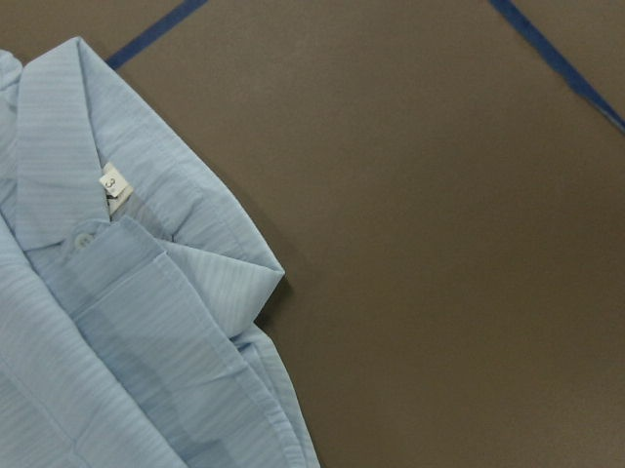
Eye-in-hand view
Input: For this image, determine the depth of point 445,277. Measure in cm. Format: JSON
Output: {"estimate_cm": 24.7}
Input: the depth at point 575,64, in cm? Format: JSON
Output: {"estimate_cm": 25.8}
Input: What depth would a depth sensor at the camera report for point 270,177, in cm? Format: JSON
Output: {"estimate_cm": 26.3}
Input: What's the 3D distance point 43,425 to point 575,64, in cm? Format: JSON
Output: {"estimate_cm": 36.4}
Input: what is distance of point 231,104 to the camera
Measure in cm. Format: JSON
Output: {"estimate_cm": 27.2}
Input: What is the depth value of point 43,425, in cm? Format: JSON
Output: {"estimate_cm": 25.1}
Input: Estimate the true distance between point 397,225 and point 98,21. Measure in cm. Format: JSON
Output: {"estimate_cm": 22.9}
